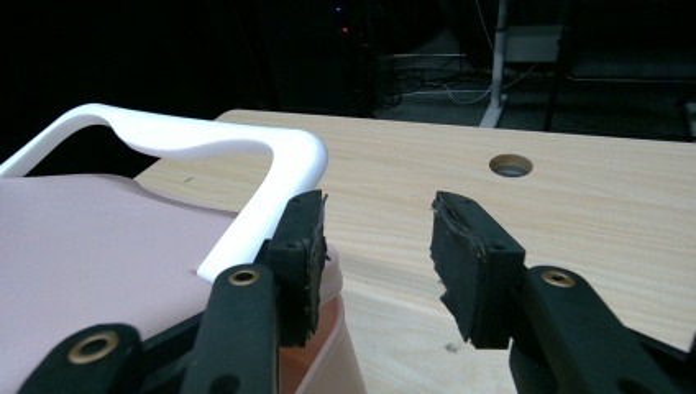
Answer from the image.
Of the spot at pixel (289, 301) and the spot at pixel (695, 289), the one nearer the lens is the spot at pixel (289, 301).
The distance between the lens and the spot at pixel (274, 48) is 1.73m.
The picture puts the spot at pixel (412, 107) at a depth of 1.92m.
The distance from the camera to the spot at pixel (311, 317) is 0.08m.
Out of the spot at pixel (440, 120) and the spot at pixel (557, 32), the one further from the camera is the spot at pixel (440, 120).
